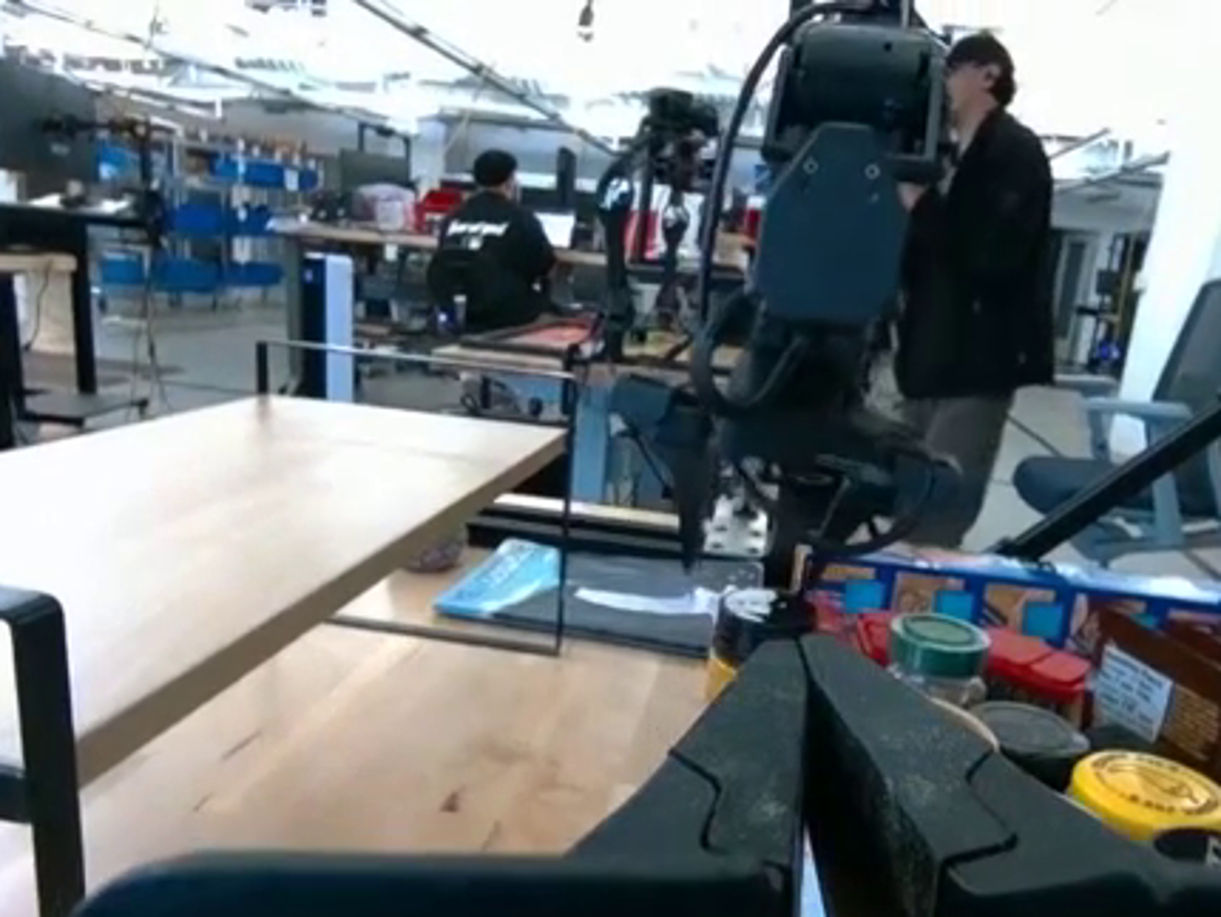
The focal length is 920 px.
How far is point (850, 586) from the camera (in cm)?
69.3
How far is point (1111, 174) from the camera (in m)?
4.185
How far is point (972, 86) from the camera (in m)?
1.901
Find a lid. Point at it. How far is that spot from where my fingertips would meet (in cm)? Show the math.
Where the fingertips would meet: pixel (789, 679), depth ≈ 11.0 cm
Lid: pixel (935, 643), depth ≈ 39.6 cm
Forward = object depth - fingertip depth = 39.6 - 11.0 = 28.6 cm
Right of the fingertips ≈ 8.9 cm
Down from the fingertips ≈ 3.5 cm
Distance = √(forward² + right² + down²) = √(28.6² + 8.9² + 3.5²) = 30.2 cm
